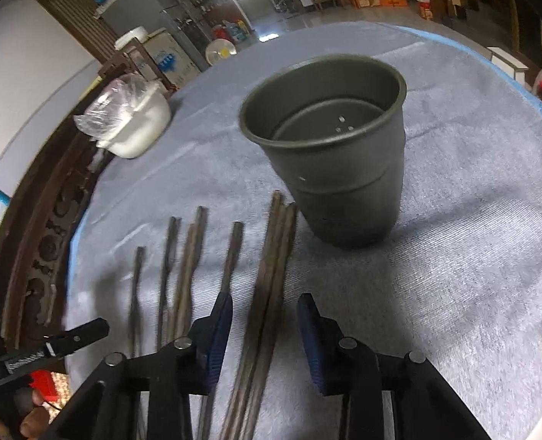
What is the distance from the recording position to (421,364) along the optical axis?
0.060m

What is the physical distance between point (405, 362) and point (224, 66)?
0.645 meters

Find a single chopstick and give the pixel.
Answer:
(229, 261)

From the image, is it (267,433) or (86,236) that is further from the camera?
(86,236)

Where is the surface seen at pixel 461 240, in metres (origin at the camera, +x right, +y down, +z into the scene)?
(0.129, 0.011, 0.121)

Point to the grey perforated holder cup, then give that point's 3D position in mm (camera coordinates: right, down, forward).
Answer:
(339,150), at (25, -25, 81)

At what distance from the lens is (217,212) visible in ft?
0.746

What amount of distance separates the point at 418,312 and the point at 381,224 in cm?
6.0

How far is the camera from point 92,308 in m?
0.249

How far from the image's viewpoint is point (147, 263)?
0.237 m

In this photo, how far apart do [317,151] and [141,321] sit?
0.228m

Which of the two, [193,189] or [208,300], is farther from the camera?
[193,189]

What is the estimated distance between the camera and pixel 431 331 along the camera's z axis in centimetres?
10.5

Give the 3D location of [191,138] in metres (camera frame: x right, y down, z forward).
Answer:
(-0.123, -0.129, 0.340)

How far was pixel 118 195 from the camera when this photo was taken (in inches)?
14.63

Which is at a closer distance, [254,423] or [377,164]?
[377,164]

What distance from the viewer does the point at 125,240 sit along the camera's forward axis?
0.283 m

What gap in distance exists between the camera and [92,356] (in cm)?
20.3

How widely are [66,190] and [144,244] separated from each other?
0.397 metres

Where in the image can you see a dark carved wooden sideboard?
[44,242]
